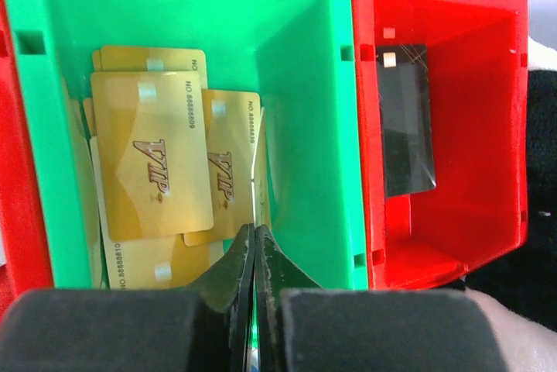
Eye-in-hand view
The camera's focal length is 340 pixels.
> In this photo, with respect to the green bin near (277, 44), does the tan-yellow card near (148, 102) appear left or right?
Left
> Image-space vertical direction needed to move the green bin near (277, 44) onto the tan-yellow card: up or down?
Down
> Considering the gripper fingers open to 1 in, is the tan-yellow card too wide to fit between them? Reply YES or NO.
YES
